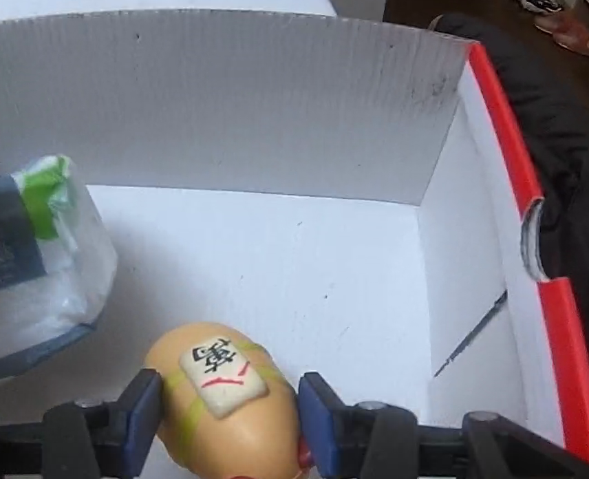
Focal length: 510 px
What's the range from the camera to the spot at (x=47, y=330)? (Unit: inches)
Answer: about 6.5 in
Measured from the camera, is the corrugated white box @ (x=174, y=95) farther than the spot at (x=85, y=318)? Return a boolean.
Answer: true
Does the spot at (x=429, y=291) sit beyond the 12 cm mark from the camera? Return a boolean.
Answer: true
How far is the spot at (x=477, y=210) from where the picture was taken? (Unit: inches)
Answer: about 7.5 in
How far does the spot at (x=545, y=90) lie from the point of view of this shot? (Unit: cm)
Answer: about 30.5 cm
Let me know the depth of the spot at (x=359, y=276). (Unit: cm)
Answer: about 25.1 cm
